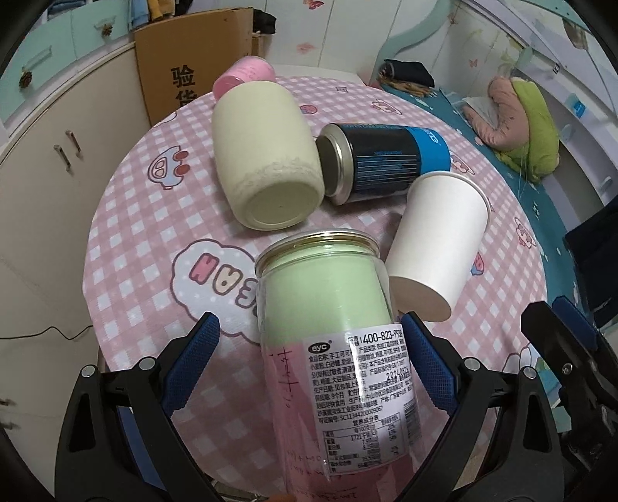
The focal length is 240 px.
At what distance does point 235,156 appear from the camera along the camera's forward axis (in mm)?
127

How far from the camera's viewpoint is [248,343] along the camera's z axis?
12.9 centimetres

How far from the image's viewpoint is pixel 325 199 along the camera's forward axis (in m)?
0.19

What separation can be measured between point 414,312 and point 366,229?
3.69 inches

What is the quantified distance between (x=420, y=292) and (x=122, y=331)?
0.613ft

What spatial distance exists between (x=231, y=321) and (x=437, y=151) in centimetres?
20.0

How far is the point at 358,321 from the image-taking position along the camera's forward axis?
0.08 m

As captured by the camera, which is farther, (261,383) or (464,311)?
(464,311)

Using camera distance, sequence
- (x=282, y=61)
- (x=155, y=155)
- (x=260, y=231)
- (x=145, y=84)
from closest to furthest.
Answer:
(x=260, y=231) < (x=155, y=155) < (x=145, y=84) < (x=282, y=61)

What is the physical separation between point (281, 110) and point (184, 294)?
0.14 metres

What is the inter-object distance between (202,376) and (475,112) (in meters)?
1.68

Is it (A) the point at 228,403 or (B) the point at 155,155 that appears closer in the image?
(A) the point at 228,403

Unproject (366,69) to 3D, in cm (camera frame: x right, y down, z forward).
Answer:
(38.3, -119.3, 121.8)

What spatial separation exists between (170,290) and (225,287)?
39mm

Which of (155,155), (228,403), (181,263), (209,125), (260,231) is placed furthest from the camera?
(209,125)

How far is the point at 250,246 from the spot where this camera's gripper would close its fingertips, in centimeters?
6.3

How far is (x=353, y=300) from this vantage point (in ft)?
0.28

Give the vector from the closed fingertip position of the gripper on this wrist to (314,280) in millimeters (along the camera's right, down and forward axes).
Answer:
(2, -23, -43)

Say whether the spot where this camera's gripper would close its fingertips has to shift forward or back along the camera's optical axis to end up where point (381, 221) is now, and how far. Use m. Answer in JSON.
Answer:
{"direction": "forward", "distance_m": 0.060}

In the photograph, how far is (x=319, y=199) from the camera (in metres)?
0.15

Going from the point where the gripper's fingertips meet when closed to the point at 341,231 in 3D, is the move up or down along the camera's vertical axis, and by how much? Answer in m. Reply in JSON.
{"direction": "up", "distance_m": 0.042}

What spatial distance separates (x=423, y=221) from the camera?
0.13 metres

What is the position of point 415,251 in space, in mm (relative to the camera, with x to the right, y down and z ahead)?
(58, 1, 122)

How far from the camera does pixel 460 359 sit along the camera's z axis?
0.07m

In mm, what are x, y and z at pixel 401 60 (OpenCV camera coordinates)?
(612, -1242, 1110)

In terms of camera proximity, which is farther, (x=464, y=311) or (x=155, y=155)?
(x=155, y=155)

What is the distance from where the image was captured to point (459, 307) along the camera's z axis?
0.16 meters
